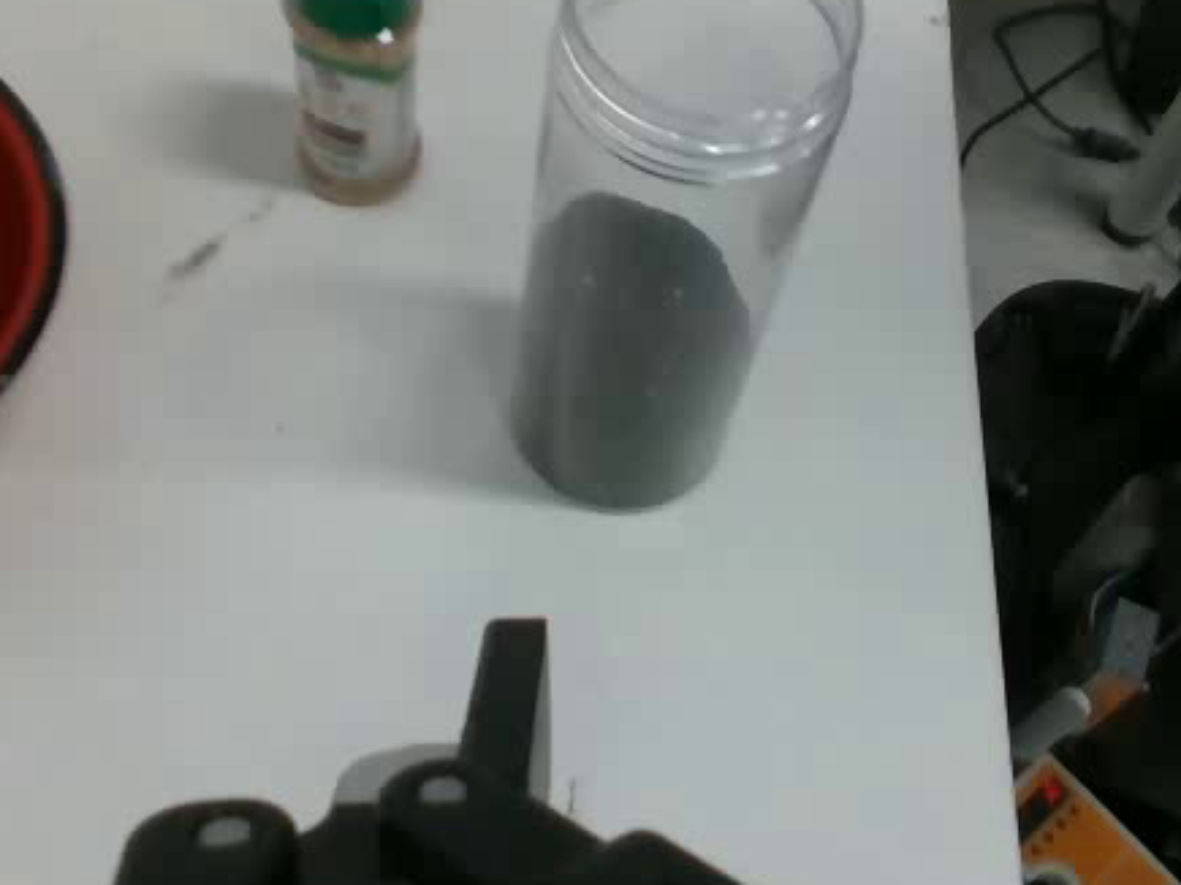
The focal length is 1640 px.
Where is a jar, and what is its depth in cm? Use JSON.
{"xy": [709, 23], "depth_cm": 32.7}
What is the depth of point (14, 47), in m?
0.52
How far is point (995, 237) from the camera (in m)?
1.21
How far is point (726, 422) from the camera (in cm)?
44.6
